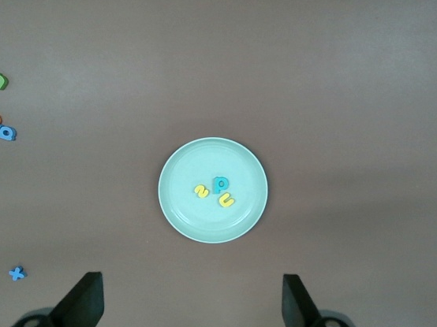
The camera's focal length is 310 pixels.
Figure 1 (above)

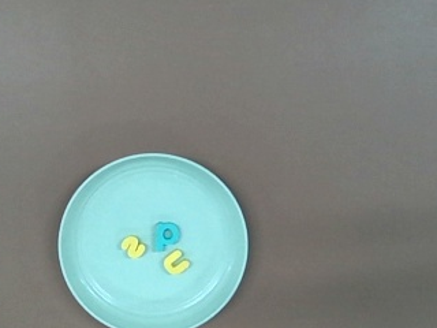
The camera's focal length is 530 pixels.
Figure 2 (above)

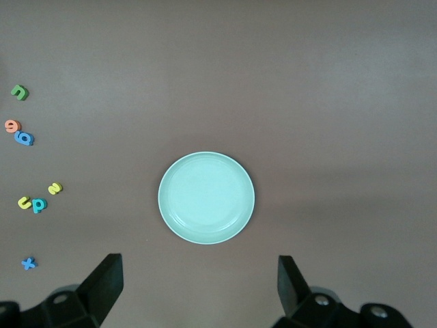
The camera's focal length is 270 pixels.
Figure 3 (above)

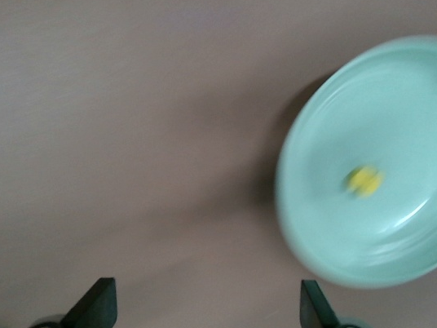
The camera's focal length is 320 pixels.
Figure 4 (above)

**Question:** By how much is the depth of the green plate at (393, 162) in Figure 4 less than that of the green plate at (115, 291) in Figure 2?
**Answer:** 30.4 cm

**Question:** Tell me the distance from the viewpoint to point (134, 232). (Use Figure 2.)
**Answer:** 56.0 cm

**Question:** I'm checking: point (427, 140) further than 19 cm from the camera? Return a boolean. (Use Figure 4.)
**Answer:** True

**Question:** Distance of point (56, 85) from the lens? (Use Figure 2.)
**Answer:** 54.1 cm

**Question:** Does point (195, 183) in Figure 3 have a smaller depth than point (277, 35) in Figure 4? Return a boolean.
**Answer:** False

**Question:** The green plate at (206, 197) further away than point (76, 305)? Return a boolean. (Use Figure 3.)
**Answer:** True

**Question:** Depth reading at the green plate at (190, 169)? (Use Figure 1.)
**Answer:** 56.4 cm

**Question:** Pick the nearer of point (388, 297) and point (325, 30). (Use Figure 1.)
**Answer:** Point (325, 30)

